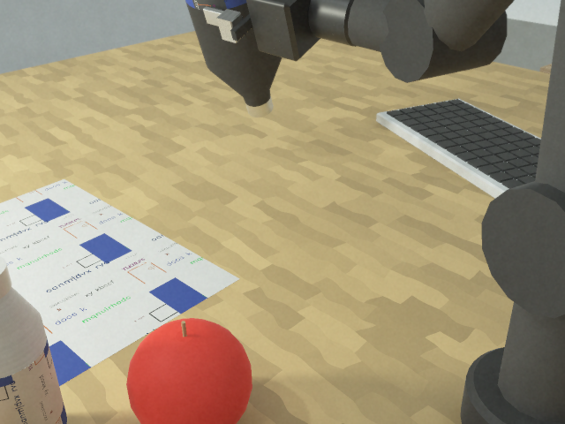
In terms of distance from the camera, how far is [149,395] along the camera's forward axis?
0.357 m

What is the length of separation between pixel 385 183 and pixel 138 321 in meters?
0.327

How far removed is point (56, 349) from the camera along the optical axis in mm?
469

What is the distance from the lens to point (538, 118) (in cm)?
85.7

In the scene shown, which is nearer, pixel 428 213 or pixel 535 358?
pixel 535 358

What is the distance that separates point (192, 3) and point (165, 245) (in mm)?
231

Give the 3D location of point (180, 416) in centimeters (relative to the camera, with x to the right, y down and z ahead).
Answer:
(-5.7, 11.5, 35.4)

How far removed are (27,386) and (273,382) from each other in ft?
0.543

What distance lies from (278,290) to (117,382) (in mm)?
155

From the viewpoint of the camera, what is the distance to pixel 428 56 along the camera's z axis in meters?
0.467

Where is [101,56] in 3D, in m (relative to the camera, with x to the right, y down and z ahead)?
(-0.344, -0.297, 1.188)

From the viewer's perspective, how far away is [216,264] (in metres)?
0.566

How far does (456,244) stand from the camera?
59.0 centimetres

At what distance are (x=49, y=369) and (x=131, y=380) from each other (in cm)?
4.7

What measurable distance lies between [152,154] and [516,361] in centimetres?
53.6

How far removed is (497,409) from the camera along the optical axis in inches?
14.58

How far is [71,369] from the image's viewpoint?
45.0 centimetres

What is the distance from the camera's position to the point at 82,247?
23.36 inches

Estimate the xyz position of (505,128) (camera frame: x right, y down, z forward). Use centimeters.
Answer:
(27.3, -10.2, 78.9)
